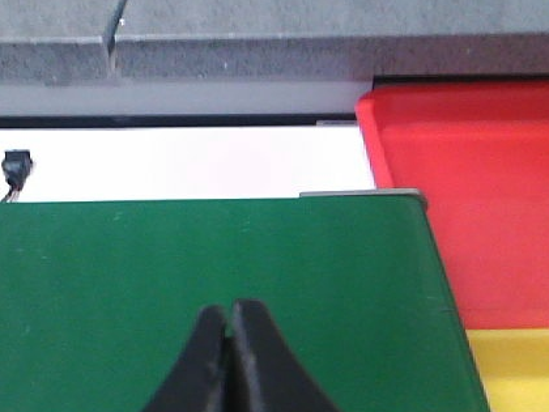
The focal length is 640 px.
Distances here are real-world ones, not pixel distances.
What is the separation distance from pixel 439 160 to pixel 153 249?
0.278 meters

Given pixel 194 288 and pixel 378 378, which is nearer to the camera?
pixel 378 378

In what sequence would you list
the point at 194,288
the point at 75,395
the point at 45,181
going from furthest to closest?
the point at 45,181 > the point at 194,288 > the point at 75,395

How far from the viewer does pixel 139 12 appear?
1.782 ft

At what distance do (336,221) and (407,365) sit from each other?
101mm

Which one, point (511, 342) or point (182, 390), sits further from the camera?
point (511, 342)

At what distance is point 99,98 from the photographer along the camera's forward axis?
56.3cm

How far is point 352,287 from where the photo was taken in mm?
355

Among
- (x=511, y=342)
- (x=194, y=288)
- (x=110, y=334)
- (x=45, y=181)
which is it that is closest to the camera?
(x=110, y=334)

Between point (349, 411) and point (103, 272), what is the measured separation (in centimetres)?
15.2

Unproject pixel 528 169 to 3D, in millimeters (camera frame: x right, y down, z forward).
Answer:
(204, -30, 540)

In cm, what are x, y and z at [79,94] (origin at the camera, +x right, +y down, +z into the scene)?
(-17.4, -9.9, 55.8)

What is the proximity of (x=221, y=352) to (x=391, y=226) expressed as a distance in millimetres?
305

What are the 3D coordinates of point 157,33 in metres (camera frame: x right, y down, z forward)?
(-0.095, -0.141, 0.514)

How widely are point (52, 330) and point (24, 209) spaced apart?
0.323 ft

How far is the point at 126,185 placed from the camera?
517mm

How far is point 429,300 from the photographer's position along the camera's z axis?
1.151 feet

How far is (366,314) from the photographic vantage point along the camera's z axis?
34.2 centimetres

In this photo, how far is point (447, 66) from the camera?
53.5 cm

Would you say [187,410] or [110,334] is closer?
[187,410]

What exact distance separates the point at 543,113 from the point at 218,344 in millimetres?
547

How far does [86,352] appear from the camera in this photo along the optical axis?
32.1 centimetres

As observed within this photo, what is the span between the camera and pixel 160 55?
20.42 inches
